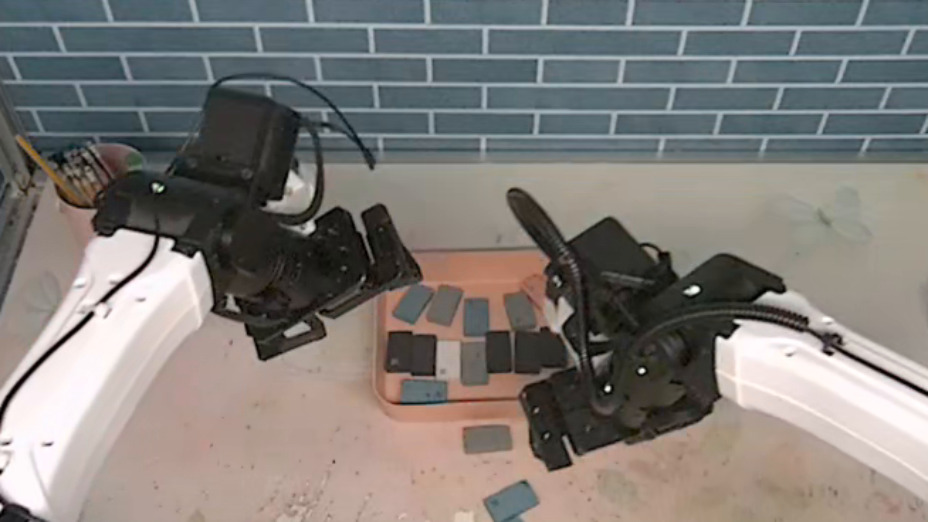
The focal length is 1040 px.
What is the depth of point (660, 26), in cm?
112.5
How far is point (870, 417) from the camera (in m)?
0.544
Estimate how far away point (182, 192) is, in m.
0.603
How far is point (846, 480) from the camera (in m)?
0.979
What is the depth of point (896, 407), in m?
0.543
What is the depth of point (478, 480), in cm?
97.5
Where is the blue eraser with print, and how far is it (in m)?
(508, 504), 0.955 m
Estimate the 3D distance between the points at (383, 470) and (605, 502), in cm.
20.8
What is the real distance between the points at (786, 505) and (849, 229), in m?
0.365
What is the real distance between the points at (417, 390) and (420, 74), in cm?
37.1
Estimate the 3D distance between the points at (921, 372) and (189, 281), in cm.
39.6
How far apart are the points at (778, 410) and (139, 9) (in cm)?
81.4
